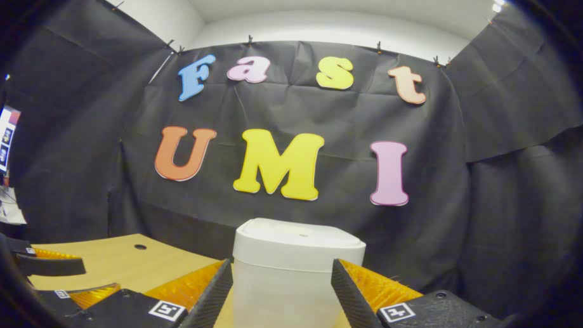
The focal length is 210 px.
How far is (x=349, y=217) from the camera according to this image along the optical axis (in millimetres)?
750

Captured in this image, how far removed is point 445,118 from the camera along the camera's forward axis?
802mm

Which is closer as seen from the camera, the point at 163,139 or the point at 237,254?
the point at 237,254

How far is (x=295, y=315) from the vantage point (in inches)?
9.00

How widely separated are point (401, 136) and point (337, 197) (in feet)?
1.42

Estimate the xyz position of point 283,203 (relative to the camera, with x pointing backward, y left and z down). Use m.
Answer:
(-0.783, 0.030, 0.178)

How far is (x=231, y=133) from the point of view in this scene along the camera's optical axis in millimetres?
872

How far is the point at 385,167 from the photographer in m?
0.78

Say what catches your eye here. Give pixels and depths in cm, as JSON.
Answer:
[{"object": "bin", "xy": [287, 301], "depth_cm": 23.4}]

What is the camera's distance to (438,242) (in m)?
0.66

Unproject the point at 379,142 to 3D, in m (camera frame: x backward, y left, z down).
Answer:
(-0.818, -0.379, -0.109)

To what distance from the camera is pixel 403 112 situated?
0.85m

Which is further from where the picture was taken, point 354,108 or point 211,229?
point 354,108

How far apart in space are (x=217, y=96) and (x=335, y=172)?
27.97 inches

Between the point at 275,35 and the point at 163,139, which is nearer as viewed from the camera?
the point at 163,139

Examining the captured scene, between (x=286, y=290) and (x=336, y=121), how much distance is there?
796mm

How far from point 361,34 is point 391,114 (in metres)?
0.81

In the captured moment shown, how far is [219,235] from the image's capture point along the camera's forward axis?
755mm
